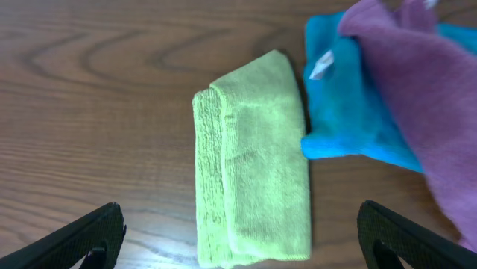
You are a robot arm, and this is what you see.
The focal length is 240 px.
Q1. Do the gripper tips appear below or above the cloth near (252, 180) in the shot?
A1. below

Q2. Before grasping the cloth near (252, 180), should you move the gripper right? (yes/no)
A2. yes

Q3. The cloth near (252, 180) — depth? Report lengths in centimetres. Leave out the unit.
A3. 24.5

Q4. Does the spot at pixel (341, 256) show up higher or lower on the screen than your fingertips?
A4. lower

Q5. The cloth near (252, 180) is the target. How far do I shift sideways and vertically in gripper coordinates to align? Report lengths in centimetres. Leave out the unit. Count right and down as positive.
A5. (1.5, 7.4)

